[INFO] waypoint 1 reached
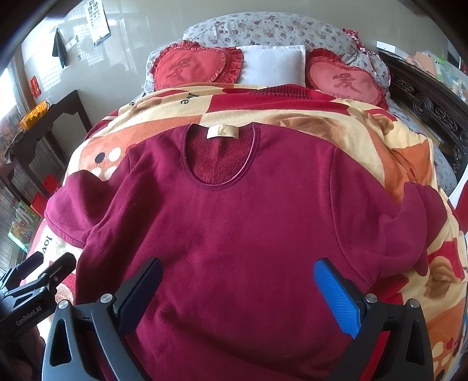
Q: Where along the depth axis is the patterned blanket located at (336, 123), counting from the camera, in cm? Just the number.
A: 26.0
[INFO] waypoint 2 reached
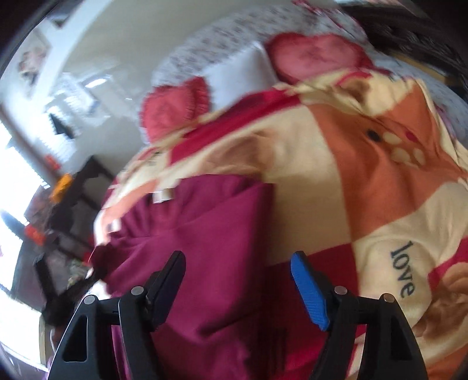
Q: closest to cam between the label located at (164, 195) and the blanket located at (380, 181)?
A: blanket
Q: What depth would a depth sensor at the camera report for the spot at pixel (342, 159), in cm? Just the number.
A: 18.2
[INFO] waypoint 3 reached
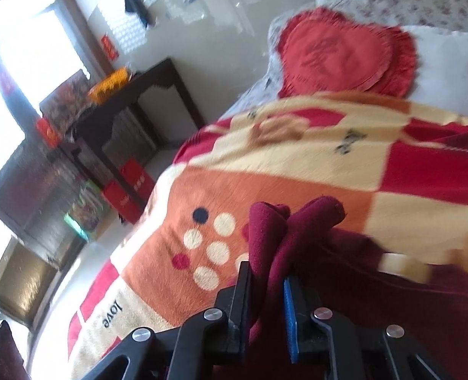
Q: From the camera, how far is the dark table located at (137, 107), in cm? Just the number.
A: 214.7
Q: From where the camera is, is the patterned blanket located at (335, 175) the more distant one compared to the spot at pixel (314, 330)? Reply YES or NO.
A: YES
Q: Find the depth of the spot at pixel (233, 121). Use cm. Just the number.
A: 48.7
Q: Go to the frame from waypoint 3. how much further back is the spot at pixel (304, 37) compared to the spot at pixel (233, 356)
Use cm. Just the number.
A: 53.9
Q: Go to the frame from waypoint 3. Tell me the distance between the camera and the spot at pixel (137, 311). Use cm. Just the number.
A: 30.2
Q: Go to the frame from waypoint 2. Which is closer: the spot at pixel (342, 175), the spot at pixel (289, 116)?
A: spot at pixel (342, 175)
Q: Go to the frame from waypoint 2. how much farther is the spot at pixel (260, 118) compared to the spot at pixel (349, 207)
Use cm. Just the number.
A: 12.0
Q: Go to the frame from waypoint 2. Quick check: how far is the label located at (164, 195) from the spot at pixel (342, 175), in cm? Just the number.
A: 26.4
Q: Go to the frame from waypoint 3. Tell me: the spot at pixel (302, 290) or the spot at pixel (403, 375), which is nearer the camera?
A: spot at pixel (403, 375)
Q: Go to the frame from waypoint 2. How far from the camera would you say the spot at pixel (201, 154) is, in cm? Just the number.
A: 31.9
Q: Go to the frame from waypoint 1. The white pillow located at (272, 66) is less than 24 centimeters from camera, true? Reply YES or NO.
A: NO
